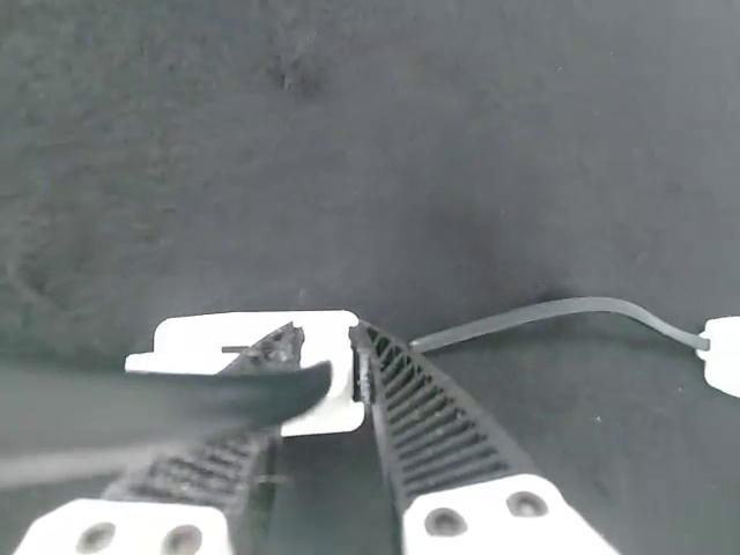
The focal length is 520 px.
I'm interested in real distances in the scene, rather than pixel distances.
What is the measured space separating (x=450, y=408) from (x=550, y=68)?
0.17 meters

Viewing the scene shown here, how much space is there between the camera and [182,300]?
143mm

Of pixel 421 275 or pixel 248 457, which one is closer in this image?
pixel 248 457

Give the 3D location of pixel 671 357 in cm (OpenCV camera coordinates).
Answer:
(12.2, 3.5, 21.0)

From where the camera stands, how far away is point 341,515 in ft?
0.49

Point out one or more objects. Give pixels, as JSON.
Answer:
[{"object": "blurred dark cable", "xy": [117, 411]}, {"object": "thin cord", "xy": [544, 313]}]

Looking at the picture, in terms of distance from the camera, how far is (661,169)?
9.04 inches

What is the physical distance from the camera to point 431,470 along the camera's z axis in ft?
0.28

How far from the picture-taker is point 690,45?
25.7cm

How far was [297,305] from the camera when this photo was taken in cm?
15.5

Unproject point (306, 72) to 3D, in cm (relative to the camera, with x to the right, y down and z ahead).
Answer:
(-1.8, -6.4, 17.1)

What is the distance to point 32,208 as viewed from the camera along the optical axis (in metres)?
0.13

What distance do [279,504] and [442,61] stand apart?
158 mm

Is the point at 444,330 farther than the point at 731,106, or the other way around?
the point at 731,106

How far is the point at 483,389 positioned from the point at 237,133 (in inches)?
4.45

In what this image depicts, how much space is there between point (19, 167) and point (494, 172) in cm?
14.8

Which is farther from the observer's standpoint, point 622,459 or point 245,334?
point 622,459

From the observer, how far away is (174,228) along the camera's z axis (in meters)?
0.15
